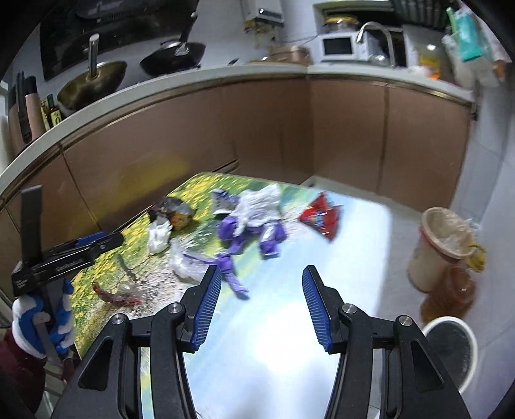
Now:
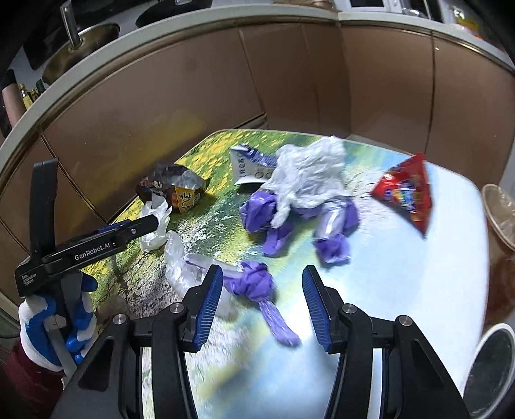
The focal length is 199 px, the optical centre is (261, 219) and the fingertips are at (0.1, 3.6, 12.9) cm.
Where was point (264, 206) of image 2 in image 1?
[230, 224]
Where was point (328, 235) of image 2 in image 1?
[264, 240]
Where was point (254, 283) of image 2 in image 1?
[222, 262]
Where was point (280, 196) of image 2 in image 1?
[239, 219]
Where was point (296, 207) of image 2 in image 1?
[248, 226]
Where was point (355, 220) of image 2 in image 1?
[283, 233]
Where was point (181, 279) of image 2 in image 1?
[181, 265]
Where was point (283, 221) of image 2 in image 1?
[240, 232]
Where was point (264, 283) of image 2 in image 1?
[228, 263]
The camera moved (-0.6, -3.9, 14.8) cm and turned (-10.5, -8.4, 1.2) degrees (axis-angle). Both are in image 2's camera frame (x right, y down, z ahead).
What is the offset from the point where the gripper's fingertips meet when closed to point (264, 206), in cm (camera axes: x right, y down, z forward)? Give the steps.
Same point in image 1: (230, 224)
Lens distortion: small
With the camera's turn undone = (230, 224) rotated by (10.5, 8.4, -1.2) degrees = (259, 188)
Disparity in y = 188 − 206 = -18 px
Pixels from centre = 188 − 219 = -31 px
Depth = (focal length × move down − pixels from centre × move ahead) / disparity = (199 × (-3.9) − (-31) × 14.8) / (-18) = (-776.1 − (-458.8)) / (-18) = -317.3 / (-18) = 17.6 cm
Right of the camera = (x − centre x) × depth / focal length = (264 − 261) × 17.6 / 199 = 0.3 cm
Down from the camera = (y − centre y) × depth / focal length = (206 − 219) × 17.6 / 199 = -1.1 cm
From the fingertips = (right, down, depth) − fingertips = (0.3, -1.1, 17.6) − (0.1, 3.6, 12.9) = (0.2, -4.7, 4.7) cm
If I closed now, would that point be between the fingertips? no
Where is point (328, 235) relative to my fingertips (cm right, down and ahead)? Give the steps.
Same point in image 1: (264, 240)
Lens distortion: too large to triangulate
Depth ≈ 16.9 cm
Right of the camera ≈ 5.9 cm
Down from the camera ≈ 1.4 cm
From the fingertips = (right, down, depth) − fingertips = (5.9, 1.4, 16.9) − (0.1, 3.6, 12.9) = (5.8, -2.2, 4.0) cm
If I closed now, would that point be between the fingertips? no
